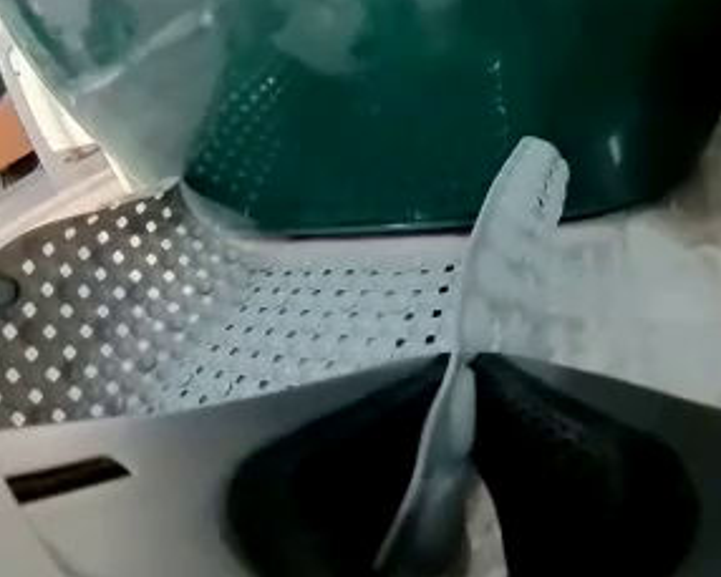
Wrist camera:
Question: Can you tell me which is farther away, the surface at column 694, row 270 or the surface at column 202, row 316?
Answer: surface at column 202, row 316

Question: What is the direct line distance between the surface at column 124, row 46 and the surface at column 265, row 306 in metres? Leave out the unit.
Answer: 0.322

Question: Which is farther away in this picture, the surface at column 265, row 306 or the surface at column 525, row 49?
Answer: surface at column 265, row 306

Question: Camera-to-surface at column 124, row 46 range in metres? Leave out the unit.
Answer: 0.352

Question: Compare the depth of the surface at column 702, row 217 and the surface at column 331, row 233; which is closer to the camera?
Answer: surface at column 702, row 217

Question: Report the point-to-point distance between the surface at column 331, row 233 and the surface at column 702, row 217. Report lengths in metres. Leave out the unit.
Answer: 0.430

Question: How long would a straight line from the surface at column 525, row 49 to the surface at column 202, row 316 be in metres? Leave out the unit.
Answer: 0.443

